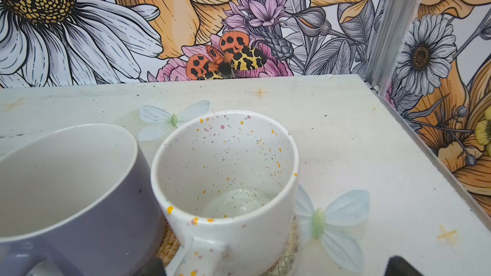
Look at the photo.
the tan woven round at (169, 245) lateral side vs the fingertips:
left
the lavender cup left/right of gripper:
left
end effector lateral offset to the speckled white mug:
0.05 m to the left
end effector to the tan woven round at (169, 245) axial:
0.07 m
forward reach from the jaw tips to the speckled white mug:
0.11 m
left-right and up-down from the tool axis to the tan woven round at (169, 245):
0.10 m to the left, 0.08 m down
